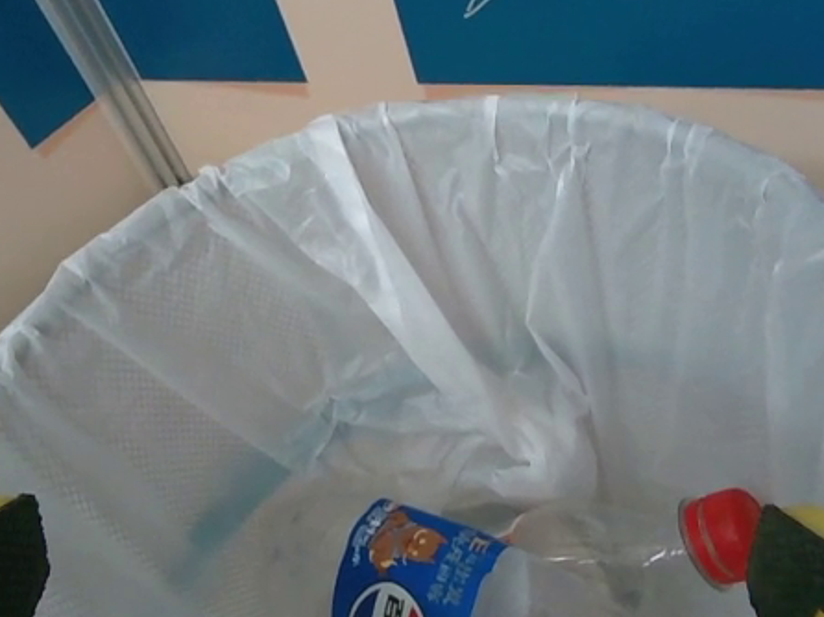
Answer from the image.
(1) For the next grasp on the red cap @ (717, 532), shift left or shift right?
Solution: Right, no doubt.
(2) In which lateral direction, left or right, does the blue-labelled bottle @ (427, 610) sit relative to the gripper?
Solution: Right, as far as I can tell.
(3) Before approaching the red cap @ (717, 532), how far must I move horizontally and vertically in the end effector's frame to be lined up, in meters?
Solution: Shift 0.111 meters right and 0.117 meters down.
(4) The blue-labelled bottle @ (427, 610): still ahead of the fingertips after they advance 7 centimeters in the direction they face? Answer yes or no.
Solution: yes
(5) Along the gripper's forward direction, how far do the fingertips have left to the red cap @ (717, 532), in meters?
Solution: Something like 0.113 meters.
